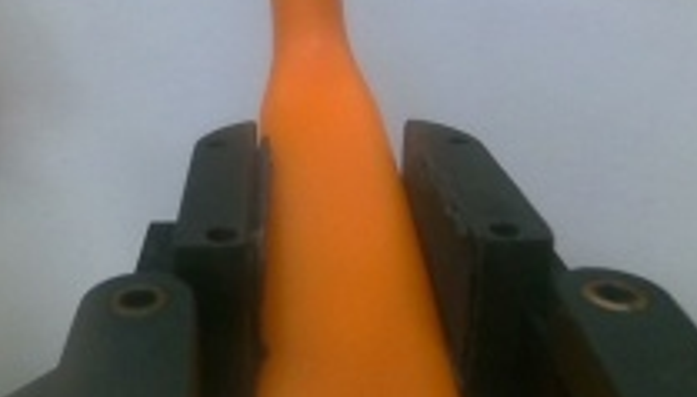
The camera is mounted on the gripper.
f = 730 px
estimated depth of the point at <648, 125>: 24.9 cm.
estimated depth of the point at <528, 388>: 8.2 cm.
estimated depth of the point at <191, 328>: 6.8 cm.
estimated depth of the point at <241, 368>: 8.1 cm.
estimated depth of the point at <498, 215>: 8.3 cm.
estimated depth of the point at <635, 55>: 27.6 cm.
